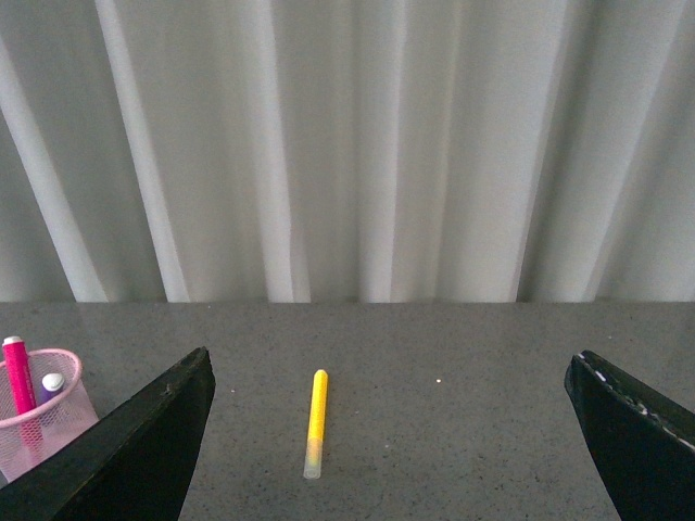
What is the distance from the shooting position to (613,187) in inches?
21.92

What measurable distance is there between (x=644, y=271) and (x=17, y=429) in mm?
784

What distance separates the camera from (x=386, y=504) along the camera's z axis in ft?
1.216

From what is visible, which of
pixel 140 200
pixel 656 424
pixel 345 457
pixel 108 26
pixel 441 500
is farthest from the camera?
pixel 140 200

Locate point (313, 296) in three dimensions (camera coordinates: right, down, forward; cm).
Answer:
(-5.4, 4.9, 68.0)

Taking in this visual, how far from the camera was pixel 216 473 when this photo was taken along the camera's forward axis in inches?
15.66

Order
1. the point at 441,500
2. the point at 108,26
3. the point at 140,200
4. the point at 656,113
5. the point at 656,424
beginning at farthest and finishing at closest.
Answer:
the point at 140,200, the point at 656,113, the point at 108,26, the point at 441,500, the point at 656,424

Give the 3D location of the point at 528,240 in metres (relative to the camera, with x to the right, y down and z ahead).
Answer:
(0.276, -0.039, 0.661)

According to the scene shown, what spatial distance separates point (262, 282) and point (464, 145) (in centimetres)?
36.0

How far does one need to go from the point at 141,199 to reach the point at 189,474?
62.0cm

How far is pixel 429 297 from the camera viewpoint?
70.8 centimetres

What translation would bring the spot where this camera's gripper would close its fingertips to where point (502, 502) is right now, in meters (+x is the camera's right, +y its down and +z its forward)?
(0.126, 0.182, 0.271)

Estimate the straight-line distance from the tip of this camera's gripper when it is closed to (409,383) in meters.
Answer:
0.418

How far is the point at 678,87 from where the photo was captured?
1.664 ft

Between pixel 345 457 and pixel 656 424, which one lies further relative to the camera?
pixel 345 457

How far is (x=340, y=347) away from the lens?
0.557 meters

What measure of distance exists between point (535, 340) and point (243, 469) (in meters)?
0.393

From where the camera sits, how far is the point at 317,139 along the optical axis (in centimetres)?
56.6

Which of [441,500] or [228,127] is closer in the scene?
[441,500]

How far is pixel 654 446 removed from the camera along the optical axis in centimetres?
7.4

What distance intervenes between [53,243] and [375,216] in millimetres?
487

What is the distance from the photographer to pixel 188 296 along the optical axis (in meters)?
0.652

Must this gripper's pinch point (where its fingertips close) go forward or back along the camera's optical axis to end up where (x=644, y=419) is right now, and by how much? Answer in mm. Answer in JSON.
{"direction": "back", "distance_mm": 25}

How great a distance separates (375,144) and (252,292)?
309 millimetres

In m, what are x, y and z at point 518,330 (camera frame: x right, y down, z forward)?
(0.231, 0.088, 0.585)

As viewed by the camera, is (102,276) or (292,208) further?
(102,276)

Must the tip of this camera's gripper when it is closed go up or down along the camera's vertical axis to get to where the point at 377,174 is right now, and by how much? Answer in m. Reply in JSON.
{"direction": "up", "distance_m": 0.144}
